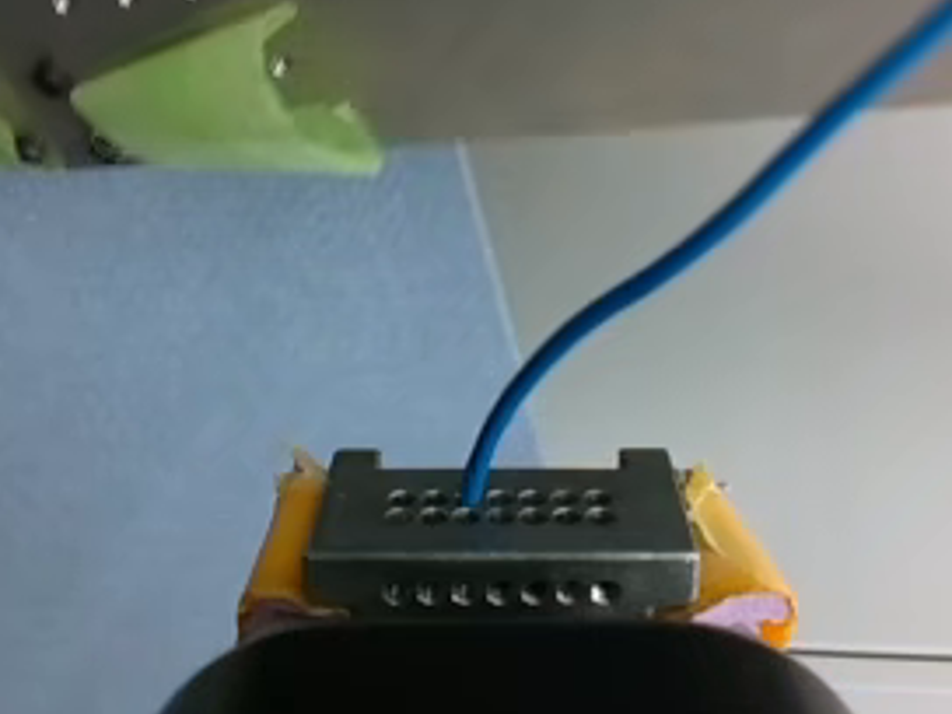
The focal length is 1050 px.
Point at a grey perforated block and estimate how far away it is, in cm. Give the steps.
Position in the image: (505, 526)
Edge pixels: (313, 533), (691, 533)
Size in pixels = 691 − 313 = 378 px
Actual size ≈ 4.0 cm
Distance from the camera = focal length × actual size / size in pixels = 1050 × 4.0 / 378 = 11.1 cm
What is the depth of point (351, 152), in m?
0.329
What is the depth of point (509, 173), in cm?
36.5
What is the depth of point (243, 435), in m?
0.524
